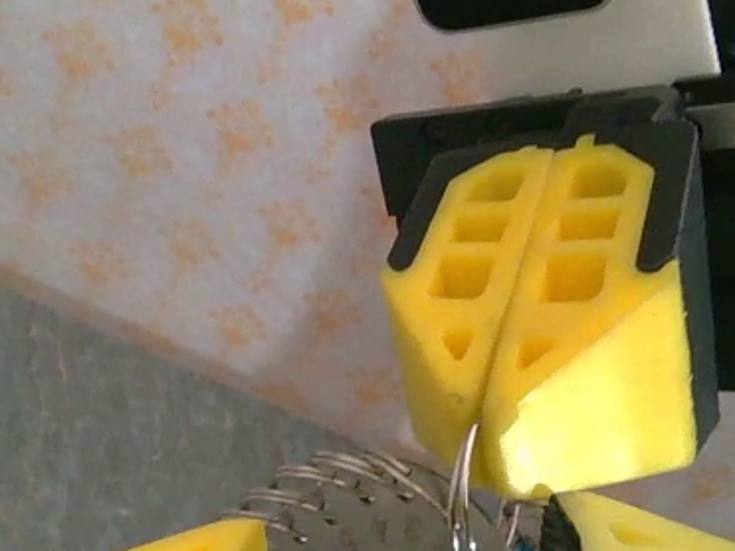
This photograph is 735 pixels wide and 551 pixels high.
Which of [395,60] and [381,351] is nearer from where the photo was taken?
[395,60]

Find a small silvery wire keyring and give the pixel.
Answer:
[460,508]

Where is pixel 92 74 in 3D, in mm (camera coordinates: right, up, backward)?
(-225, 165, -639)

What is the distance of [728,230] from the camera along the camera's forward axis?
0.157 meters

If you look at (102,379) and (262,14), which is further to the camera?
(102,379)

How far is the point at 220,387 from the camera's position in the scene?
0.725 m

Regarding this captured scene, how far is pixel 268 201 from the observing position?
681mm

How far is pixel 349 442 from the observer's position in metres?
0.746

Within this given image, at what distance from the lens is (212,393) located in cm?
71.5

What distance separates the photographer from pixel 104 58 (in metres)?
0.631

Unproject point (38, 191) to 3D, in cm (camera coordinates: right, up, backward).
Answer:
(-29.4, 7.6, -70.2)

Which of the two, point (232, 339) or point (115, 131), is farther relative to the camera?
point (232, 339)

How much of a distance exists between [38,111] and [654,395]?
0.654 metres

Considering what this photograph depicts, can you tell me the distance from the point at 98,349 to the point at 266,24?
12.49 inches

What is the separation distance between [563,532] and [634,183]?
0.231ft

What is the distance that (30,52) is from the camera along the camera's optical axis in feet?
2.084

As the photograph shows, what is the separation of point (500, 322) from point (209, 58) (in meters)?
0.554

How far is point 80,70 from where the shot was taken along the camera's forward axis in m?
0.639

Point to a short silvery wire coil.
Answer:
(335, 478)
